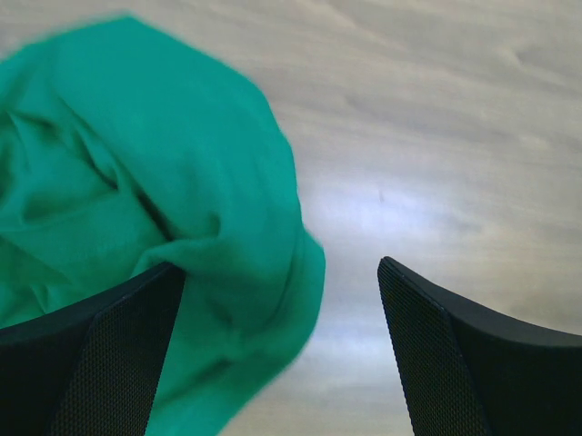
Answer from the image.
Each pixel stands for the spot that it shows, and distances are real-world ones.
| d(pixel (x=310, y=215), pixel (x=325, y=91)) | 9.2 centimetres |
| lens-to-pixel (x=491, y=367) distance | 6.6 centimetres |
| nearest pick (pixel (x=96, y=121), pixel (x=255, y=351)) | pixel (x=96, y=121) |
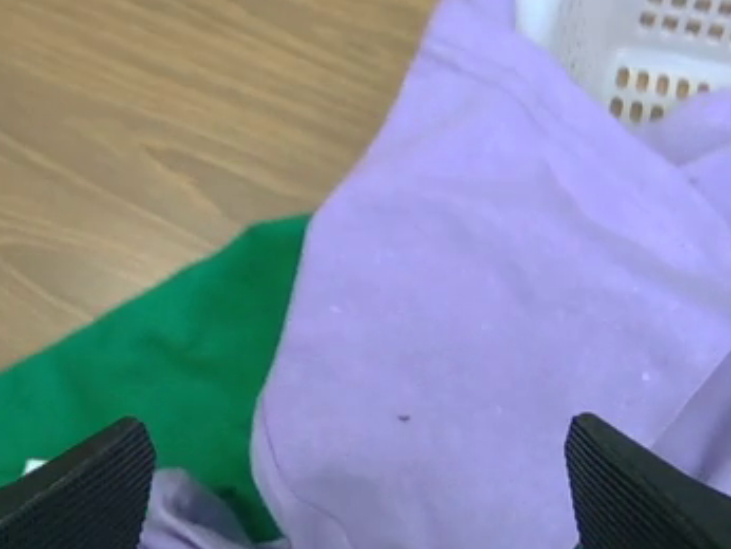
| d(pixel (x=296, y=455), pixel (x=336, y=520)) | 2.4 centimetres |
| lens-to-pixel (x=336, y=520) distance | 26.1 centimetres |
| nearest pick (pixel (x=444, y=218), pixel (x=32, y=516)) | pixel (x=32, y=516) |
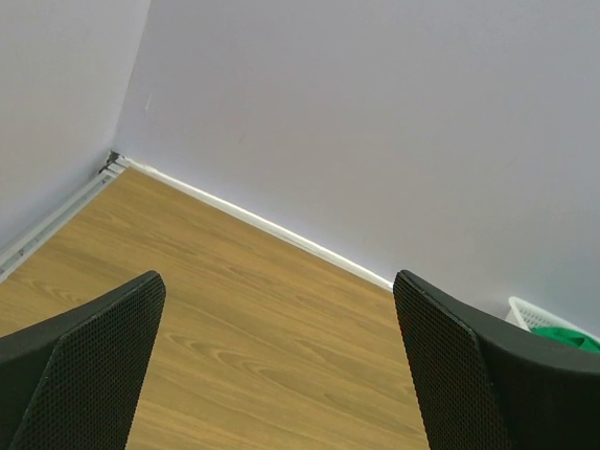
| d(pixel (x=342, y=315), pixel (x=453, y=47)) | 45.9 centimetres |
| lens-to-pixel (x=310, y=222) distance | 80.5 centimetres |
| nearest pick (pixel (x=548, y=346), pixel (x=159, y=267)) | pixel (x=548, y=346) |
